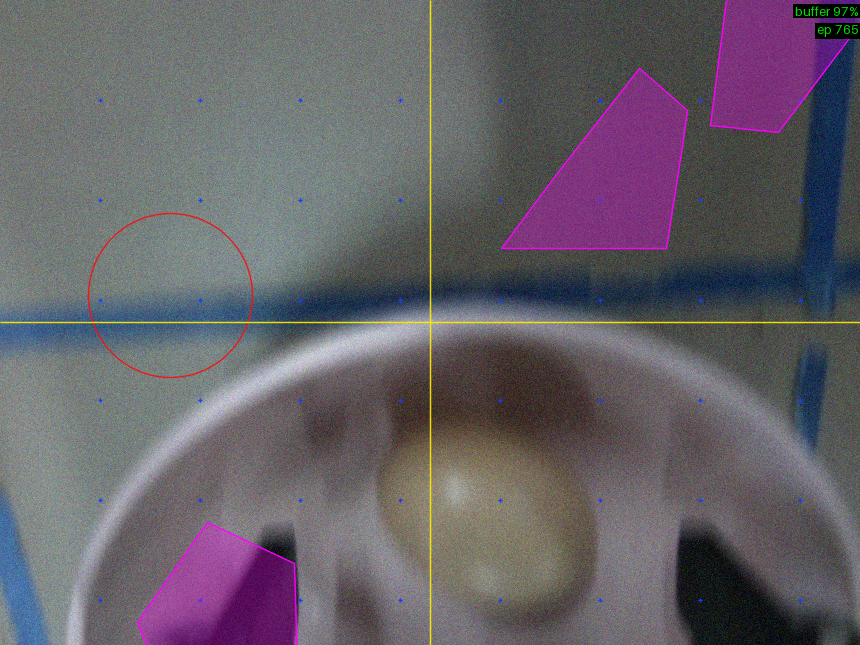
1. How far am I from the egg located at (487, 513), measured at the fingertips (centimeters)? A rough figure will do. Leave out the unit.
2
